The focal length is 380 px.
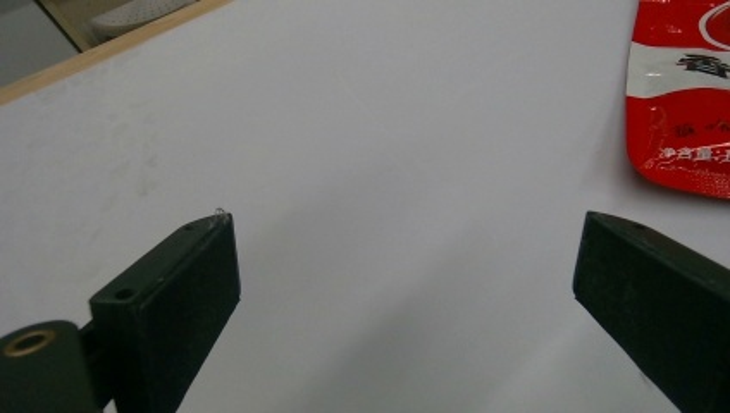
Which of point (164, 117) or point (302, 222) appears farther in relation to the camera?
point (164, 117)

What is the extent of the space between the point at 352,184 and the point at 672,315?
0.150m

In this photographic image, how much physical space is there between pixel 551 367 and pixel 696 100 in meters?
0.149

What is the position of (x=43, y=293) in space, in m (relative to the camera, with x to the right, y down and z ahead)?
(-0.163, 0.044, 0.188)

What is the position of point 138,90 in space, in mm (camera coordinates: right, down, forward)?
(-175, -90, 287)

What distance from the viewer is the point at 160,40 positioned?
12.93 inches

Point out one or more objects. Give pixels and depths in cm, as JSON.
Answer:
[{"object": "red packet", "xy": [684, 86], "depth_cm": 19.0}]

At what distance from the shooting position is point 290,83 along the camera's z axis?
263 millimetres

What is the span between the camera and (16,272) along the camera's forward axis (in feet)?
0.651

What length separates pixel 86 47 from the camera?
112.3cm

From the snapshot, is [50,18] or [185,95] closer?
[185,95]

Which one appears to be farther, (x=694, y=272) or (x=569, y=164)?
(x=569, y=164)

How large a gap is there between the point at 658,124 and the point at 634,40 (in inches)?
3.58

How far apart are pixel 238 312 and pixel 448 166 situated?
0.413 feet

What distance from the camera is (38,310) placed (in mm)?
182

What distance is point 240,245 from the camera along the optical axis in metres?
0.188

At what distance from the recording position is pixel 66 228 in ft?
0.696

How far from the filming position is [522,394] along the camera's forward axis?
13.2 cm
